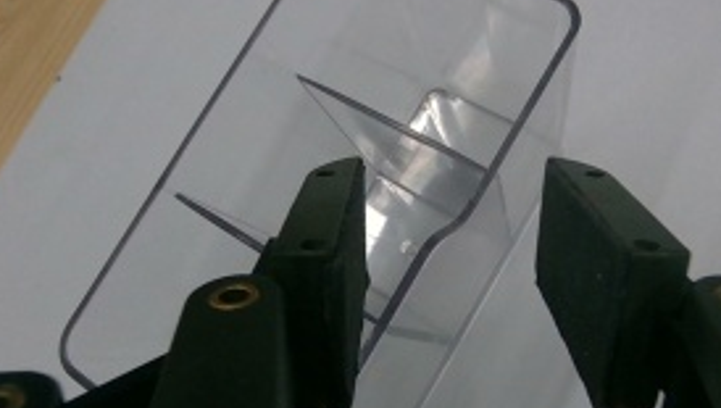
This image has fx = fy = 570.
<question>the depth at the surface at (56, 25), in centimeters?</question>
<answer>about 33.1 cm</answer>
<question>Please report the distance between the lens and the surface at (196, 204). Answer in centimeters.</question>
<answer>about 14.7 cm</answer>
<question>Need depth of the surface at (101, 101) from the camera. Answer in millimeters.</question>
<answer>about 284 mm</answer>
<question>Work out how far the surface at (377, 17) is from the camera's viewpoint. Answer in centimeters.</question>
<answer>about 17.2 cm</answer>
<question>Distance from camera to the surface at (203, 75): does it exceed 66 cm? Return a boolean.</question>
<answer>false</answer>
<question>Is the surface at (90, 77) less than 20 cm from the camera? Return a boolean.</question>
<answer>false</answer>
